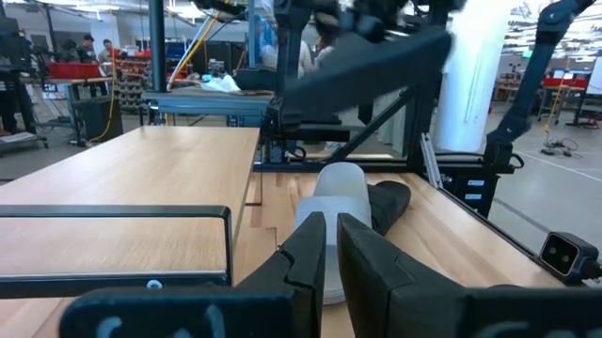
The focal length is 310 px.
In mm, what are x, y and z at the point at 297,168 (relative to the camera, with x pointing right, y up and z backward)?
(-14, 9, -718)

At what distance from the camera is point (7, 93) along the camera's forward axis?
314.8 centimetres

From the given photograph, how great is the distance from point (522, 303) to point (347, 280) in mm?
54

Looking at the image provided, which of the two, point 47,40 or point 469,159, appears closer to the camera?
point 469,159

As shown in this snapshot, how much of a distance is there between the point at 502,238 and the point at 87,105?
12.821 feet

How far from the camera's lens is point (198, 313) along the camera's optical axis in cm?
3.5

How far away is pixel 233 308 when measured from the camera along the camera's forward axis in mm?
34

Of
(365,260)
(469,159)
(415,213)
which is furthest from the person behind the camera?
(469,159)

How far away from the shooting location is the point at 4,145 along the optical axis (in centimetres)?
292.5

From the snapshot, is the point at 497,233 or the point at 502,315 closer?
the point at 502,315

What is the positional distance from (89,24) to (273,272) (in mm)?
4595

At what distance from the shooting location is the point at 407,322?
0.164 feet

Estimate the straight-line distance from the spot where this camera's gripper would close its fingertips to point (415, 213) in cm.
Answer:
46.9

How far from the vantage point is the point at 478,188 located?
727 mm

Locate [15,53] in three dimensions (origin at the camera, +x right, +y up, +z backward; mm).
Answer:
(-2991, 1229, -3137)

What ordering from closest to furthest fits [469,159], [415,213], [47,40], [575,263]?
1. [575,263]
2. [415,213]
3. [469,159]
4. [47,40]

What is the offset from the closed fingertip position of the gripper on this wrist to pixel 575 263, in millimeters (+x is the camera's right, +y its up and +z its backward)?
(351, -102, -291)

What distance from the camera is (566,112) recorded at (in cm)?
379.7

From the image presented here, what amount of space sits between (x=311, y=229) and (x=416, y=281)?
0.115 feet

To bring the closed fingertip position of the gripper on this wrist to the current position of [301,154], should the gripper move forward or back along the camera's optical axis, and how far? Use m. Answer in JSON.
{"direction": "forward", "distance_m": 0.677}

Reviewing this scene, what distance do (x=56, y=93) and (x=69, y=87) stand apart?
26.5cm

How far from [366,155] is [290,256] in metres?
0.759

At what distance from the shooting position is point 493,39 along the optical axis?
81.70 inches

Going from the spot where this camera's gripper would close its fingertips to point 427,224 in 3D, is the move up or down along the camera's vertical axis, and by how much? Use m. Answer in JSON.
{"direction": "down", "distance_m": 0.069}

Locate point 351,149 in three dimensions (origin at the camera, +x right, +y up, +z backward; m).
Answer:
(0.116, 0.055, -0.745)

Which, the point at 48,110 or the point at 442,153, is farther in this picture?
the point at 48,110

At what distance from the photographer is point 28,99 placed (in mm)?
3272
